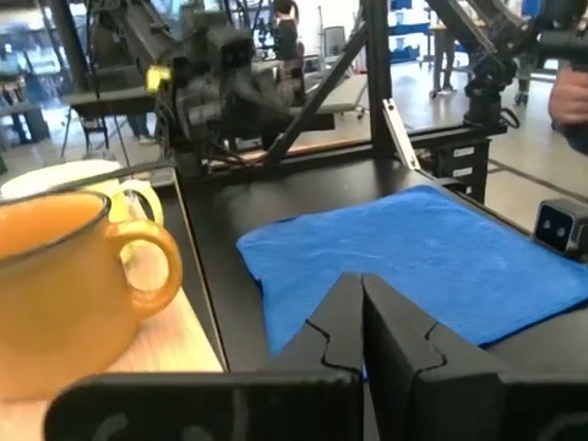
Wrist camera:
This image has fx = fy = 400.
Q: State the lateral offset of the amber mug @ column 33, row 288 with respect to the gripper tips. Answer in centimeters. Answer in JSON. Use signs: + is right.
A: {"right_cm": -16.3}
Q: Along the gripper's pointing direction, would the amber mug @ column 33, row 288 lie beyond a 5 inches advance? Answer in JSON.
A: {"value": false}
